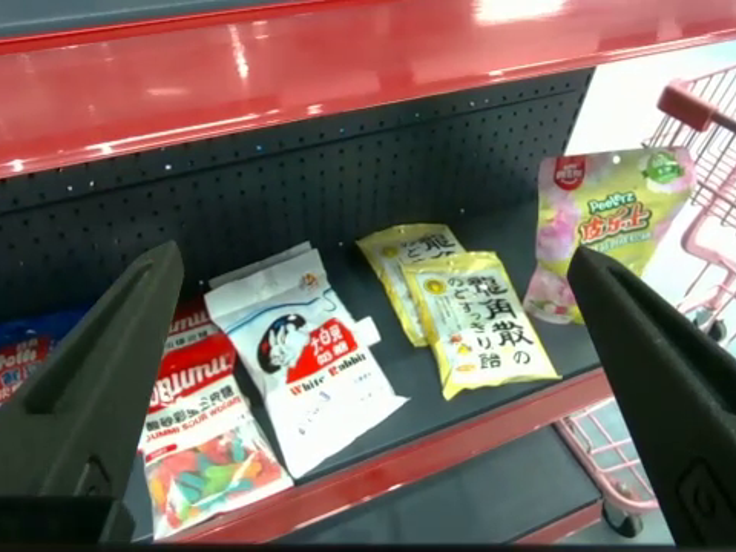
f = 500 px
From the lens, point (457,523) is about 83 cm away.
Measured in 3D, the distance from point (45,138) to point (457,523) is 85 cm.
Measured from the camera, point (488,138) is 68 cm away.
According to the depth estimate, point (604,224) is 55 cm from the camera.
